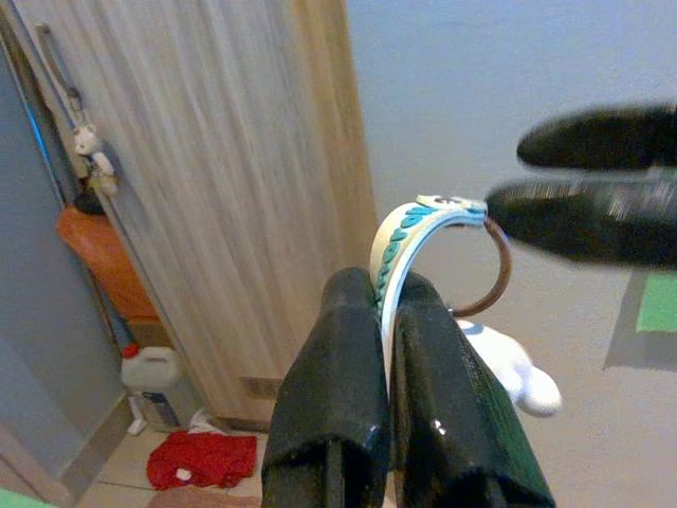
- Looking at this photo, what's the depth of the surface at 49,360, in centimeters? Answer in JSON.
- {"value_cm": 90.5}
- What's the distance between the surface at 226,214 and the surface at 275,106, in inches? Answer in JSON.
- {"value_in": 8.2}
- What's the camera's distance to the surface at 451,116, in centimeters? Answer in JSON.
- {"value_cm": 41.8}
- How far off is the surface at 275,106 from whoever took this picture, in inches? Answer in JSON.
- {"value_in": 24.0}
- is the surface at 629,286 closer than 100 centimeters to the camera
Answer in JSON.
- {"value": true}
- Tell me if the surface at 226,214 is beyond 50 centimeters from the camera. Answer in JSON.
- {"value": true}
